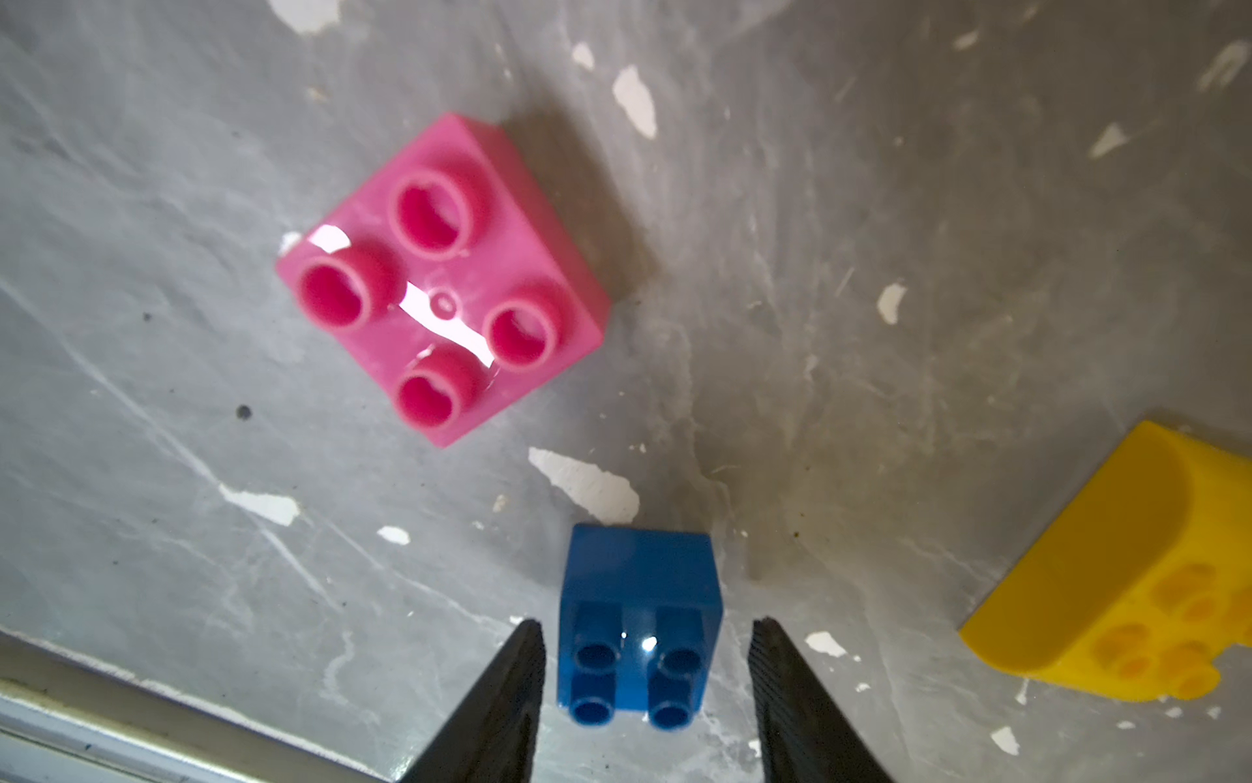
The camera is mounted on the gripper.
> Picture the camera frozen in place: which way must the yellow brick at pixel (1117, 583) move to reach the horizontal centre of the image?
left
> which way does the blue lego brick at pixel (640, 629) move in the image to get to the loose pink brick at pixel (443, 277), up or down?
up
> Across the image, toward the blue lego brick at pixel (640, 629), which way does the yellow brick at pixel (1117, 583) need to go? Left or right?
left
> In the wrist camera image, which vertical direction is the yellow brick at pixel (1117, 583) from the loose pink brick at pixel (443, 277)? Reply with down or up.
down
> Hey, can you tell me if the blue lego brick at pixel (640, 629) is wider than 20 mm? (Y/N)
Y
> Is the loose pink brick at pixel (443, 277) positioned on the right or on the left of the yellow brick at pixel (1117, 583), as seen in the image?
left
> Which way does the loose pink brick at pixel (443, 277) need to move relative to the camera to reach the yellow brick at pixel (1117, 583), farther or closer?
farther
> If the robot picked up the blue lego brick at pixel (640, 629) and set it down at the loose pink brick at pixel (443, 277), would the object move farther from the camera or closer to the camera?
closer
